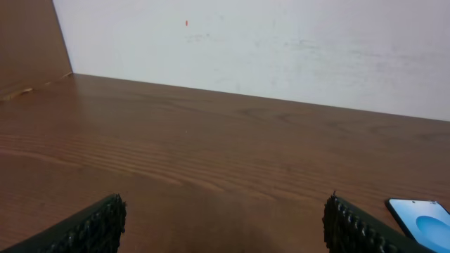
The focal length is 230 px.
**Question:** Along the gripper's pointing direction, how far is the fingertip plane from the phone at (420, 215)?
**Answer:** 0.147 metres

**Question:** The phone at (420, 215): lateral and vertical shift needed to align the TCP?
**Answer:** 0.257 metres right, then 0.164 metres down

